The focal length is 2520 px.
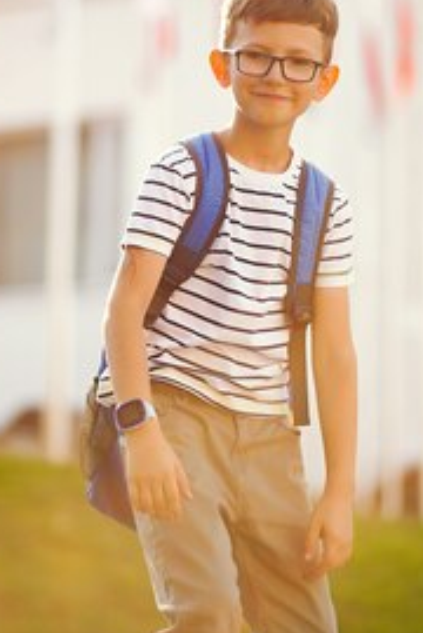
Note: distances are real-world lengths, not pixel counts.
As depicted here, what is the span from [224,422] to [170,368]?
129 millimetres

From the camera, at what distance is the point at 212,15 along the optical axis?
23.2m

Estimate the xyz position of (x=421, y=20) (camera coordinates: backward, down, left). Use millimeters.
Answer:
(-24069, -2825, -2007)

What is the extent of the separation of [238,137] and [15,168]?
22474 millimetres

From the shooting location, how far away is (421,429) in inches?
919

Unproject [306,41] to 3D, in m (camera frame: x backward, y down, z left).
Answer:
(-4.25, -0.46, -0.16)

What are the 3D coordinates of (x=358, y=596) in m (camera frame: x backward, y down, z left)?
(-14.78, 1.63, -0.85)

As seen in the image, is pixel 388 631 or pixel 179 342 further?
pixel 388 631

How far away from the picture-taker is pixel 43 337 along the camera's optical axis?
2546 cm

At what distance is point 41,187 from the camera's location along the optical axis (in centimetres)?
2627

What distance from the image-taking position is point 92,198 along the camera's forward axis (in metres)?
25.5

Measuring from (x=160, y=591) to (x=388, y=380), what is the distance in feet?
61.3

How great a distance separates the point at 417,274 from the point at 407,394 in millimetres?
1124

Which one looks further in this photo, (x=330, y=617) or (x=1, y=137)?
(x=1, y=137)

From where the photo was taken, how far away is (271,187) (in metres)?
4.32

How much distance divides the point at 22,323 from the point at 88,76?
2.60 meters

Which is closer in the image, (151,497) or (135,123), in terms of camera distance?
(151,497)

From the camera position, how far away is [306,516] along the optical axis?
4.30 m

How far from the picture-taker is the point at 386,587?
49.7 feet

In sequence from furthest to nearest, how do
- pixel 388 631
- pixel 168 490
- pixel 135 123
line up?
1. pixel 135 123
2. pixel 388 631
3. pixel 168 490

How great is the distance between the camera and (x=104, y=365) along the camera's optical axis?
4349mm

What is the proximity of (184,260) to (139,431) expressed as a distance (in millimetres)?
324

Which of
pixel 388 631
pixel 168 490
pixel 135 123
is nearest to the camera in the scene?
pixel 168 490
